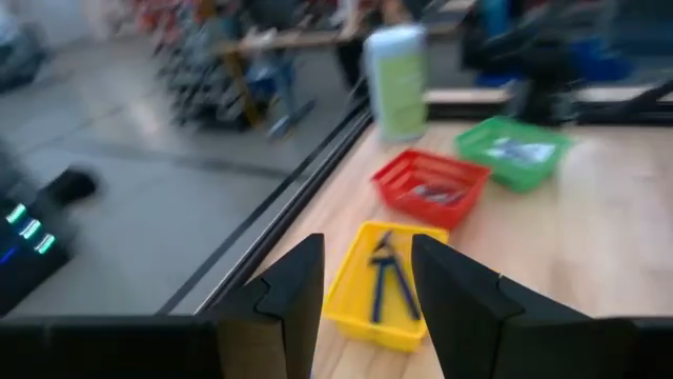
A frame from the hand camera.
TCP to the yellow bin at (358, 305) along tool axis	26 centimeters.
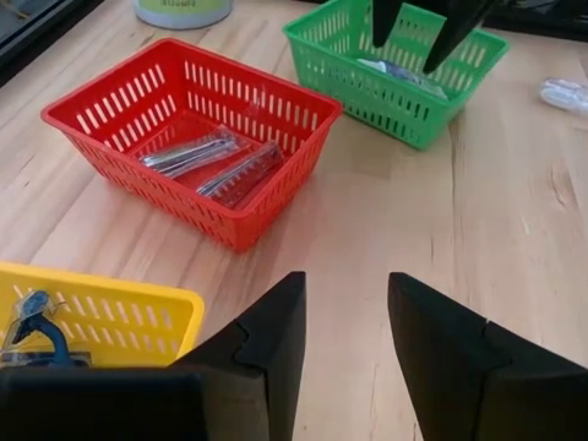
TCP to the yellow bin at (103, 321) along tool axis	6 centimeters.
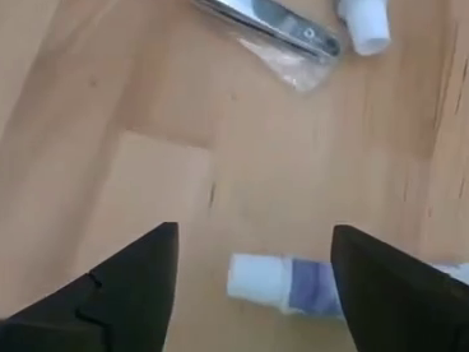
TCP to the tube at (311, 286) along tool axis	2 centimeters.
